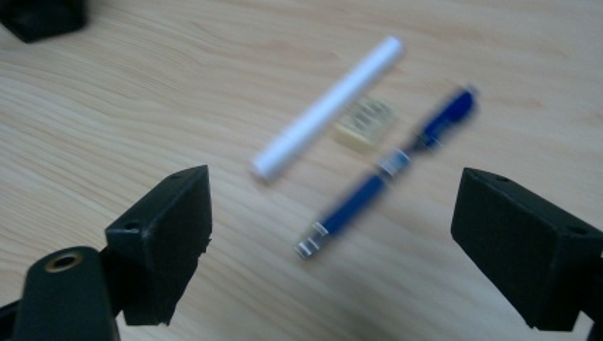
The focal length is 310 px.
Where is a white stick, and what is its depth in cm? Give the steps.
Position in the image: (327, 107)
Opposite edges: (318, 98), (336, 117)
Apparent size = √((336 - 318)² + (117 - 98)²) = 26 px
Real size ≈ 1.5 cm
Distance from the camera = focal length × real size / apparent size = 310 × 1.5 / 26 = 17.9 cm
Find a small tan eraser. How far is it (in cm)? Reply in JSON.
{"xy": [366, 122], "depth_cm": 17.2}
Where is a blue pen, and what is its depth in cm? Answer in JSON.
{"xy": [380, 179], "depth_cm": 15.3}
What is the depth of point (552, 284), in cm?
6.3
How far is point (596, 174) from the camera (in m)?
0.157
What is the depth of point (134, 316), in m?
0.066
